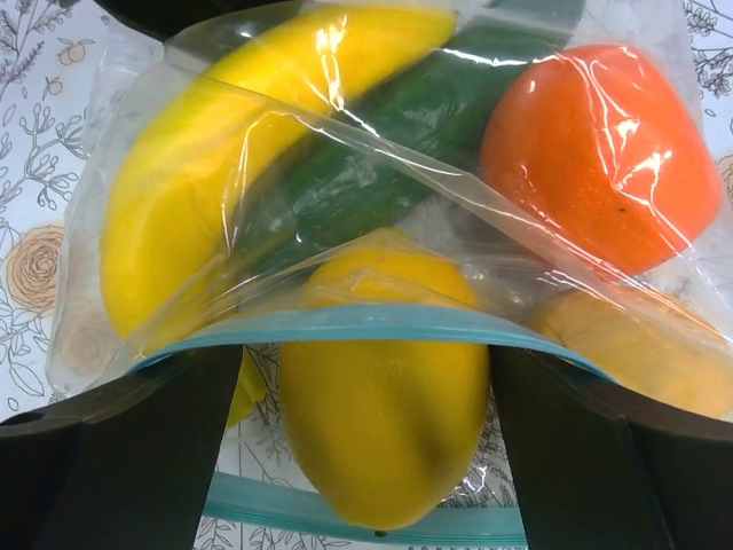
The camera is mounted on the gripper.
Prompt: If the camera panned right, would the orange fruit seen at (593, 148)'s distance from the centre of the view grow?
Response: no

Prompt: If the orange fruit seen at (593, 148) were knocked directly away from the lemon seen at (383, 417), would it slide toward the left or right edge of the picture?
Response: right

